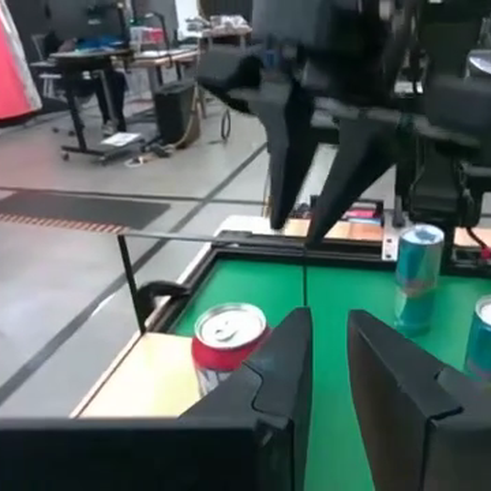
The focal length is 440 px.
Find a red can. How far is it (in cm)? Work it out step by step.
Pixel: (232, 329)
Endpoints: (195, 365), (254, 307)
Size in pixels = √((254 - 195)² + (365 - 307)²) = 83 px
Physical size ≈ 6.6 cm
Distance = focal length · physical size / size in pixels = 440 · 6.6 / 83 = 35.0 cm
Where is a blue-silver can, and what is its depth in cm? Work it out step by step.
Pixel: (419, 244)
Endpoints: (396, 276), (436, 282)
Size in pixels = √((436 - 396)² + (282 - 276)²) = 40 px
Physical size ≈ 4.9 cm
Distance = focal length · physical size / size in pixels = 440 · 4.9 / 40 = 53.9 cm
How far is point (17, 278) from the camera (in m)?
2.365
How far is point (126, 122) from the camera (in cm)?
462.3
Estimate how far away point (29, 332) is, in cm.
196.1
